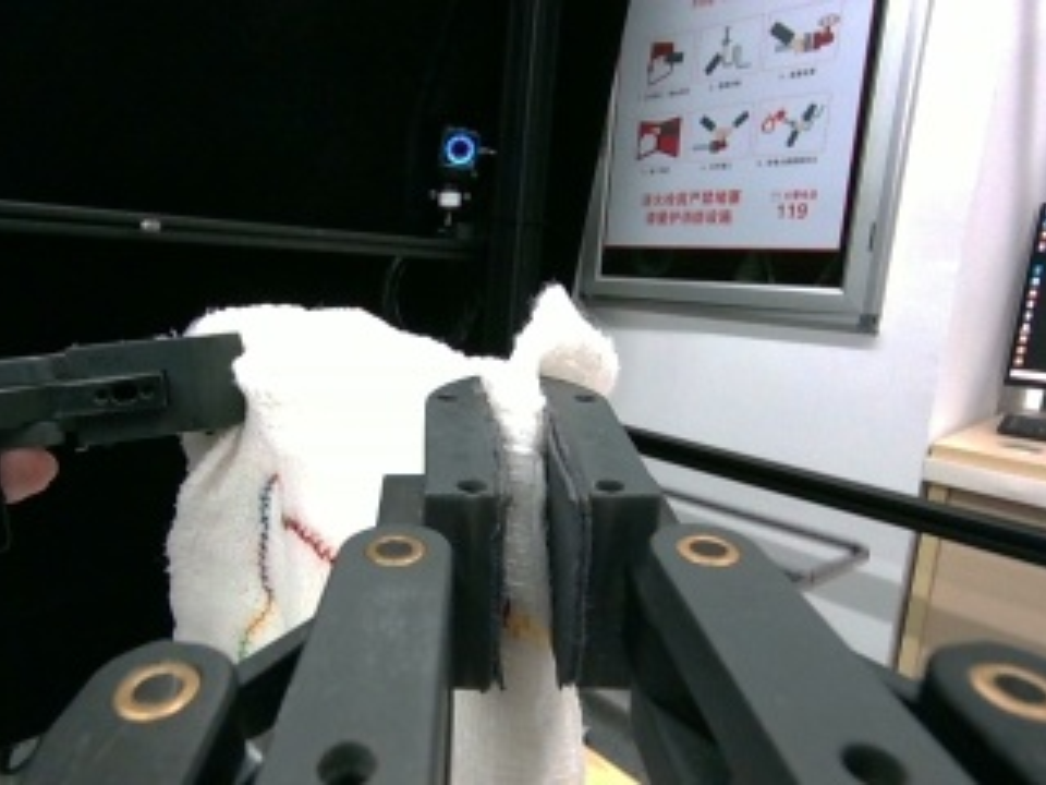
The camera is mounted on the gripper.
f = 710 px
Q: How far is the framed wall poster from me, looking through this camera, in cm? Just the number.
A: 133.4
